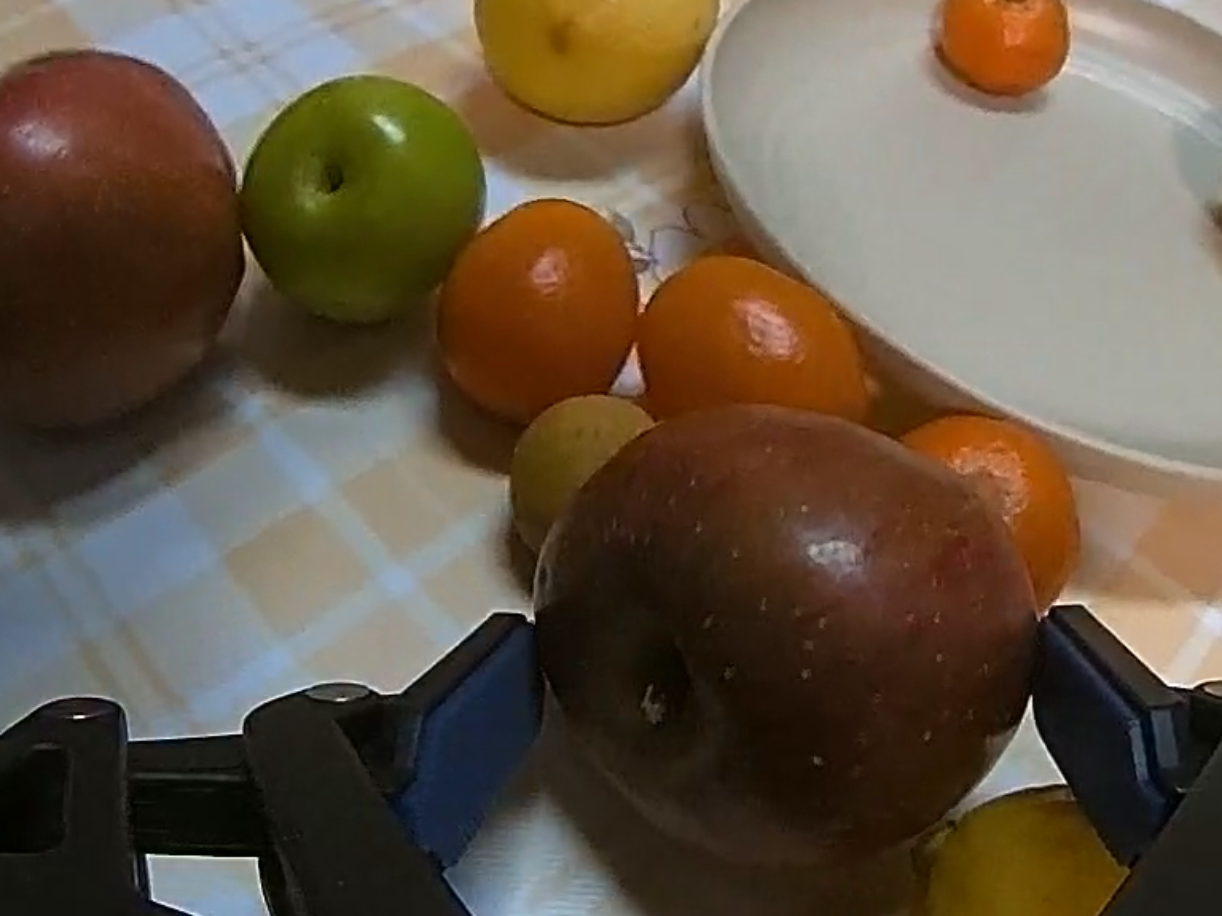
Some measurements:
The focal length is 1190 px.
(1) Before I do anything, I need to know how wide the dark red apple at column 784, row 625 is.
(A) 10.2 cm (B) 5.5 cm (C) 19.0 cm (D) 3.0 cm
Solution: (B)
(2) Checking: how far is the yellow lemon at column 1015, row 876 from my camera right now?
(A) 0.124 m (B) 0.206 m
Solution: (A)
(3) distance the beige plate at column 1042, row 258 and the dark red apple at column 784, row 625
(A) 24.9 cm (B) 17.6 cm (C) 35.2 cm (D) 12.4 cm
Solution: (B)
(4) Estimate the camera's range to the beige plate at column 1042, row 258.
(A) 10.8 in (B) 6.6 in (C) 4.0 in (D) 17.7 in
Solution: (A)
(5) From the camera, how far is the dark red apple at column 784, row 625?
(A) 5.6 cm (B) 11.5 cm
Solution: (B)
